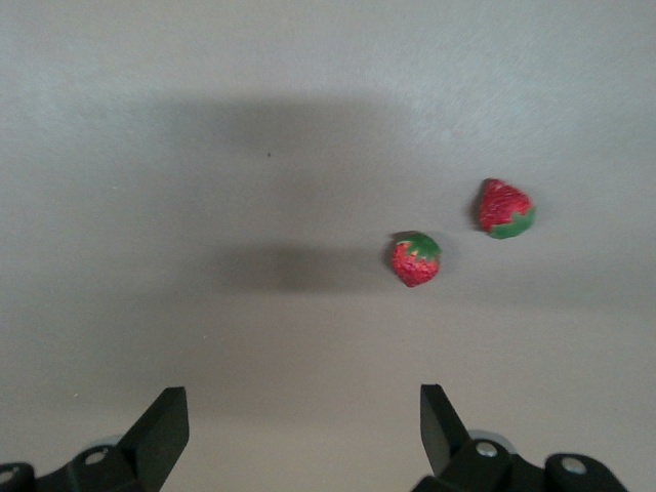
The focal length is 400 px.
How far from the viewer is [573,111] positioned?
0.238 metres

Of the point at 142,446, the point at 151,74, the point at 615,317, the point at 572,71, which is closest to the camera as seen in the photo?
the point at 142,446

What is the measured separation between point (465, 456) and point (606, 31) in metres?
0.247

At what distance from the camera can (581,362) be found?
0.954 feet

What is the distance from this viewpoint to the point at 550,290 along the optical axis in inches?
10.85

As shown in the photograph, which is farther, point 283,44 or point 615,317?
point 615,317

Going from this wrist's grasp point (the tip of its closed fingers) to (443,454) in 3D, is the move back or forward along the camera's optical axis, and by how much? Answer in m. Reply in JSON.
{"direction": "back", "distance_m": 0.047}

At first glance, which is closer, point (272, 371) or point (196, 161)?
point (196, 161)

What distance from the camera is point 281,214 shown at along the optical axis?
0.277 m

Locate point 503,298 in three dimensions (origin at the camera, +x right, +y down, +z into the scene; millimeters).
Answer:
(123, 36, 281)

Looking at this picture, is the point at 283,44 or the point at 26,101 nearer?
the point at 283,44

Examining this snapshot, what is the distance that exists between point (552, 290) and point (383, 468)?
8.08 inches

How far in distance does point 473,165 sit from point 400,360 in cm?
15.3

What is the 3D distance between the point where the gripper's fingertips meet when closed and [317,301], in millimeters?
133

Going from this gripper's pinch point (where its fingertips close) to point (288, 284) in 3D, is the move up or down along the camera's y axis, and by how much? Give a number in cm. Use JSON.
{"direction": "up", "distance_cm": 3.3}

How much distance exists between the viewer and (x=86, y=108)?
0.266 m

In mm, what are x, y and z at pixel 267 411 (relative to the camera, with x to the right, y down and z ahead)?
(-53, 138, 333)

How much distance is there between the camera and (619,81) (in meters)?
0.231

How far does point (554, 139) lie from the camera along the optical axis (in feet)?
0.802

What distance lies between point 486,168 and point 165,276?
0.242 m

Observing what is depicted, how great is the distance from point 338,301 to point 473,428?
6.07 inches

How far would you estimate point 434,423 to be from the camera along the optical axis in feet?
0.415

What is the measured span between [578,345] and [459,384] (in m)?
0.090

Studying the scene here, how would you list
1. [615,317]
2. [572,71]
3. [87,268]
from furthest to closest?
[87,268] → [615,317] → [572,71]

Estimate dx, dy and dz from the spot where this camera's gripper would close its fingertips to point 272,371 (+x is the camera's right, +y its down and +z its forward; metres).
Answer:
(-0.036, 0.040, 0.156)

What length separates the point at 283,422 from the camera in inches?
13.17

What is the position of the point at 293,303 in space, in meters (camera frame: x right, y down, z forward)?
(-0.028, 0.042, 0.298)
